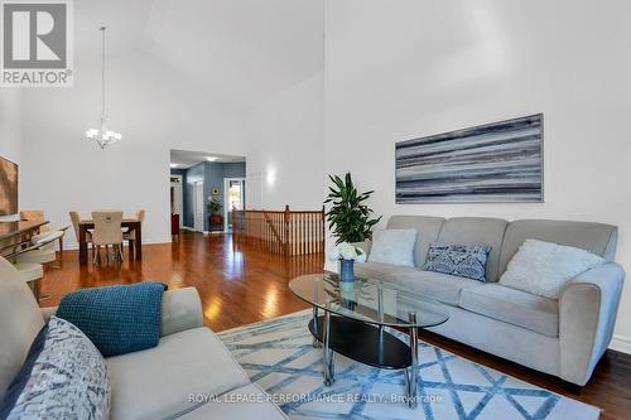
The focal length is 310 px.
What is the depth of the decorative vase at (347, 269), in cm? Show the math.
Endpoints: (347, 259), (346, 282)
True size ≈ 17.7 cm
Size in pixels = √((347 - 346)² + (282 - 259)²) = 23 px
Depth = focal length × true size / size in pixels = 310 × 17.7 / 23 = 238.6 cm
